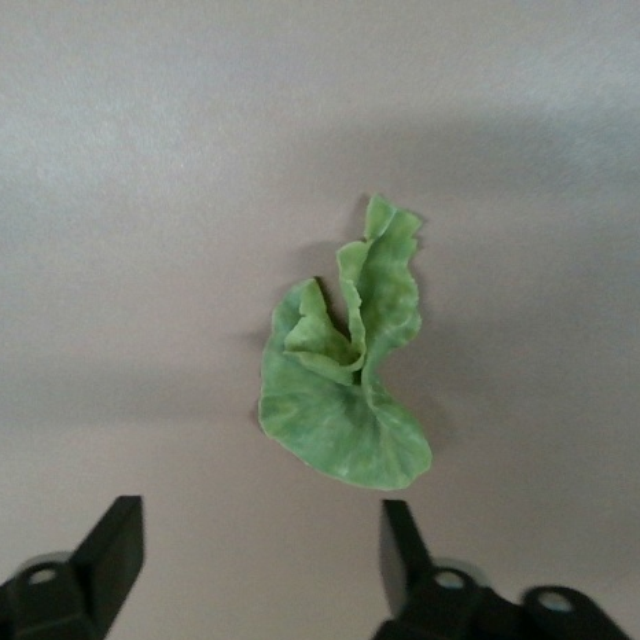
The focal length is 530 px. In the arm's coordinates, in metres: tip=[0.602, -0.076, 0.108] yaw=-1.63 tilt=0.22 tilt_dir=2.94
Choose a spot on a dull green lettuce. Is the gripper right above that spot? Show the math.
Dull green lettuce: at (326, 405)
Where the gripper would land: (281, 390)
Gap right in the picture ~ 0.022 m
Gap up in the picture ~ -0.008 m
Picture right, in the arm's axes = (cos(yaw), sin(yaw)) = (cos(-1.63), sin(-1.63)) = (-0.059, -0.998)
Picture up, in the arm's axes = (-sin(yaw), cos(yaw)) = (0.998, -0.059)
Move = gap right * picture right + gap up * picture up = 0.022 * (-0.059, -0.998) + (-0.008) * (0.998, -0.059) = (-0.009, -0.021) m
Target = tip + move = (0.602, -0.076) + (-0.009, -0.021) = (0.593, -0.097) m
Length of the move = sqrt((-0.009)**2 + (-0.021)**2) = 0.023 m
Lined up (within 0.02 m)? 0.023 >= 0.02, so no
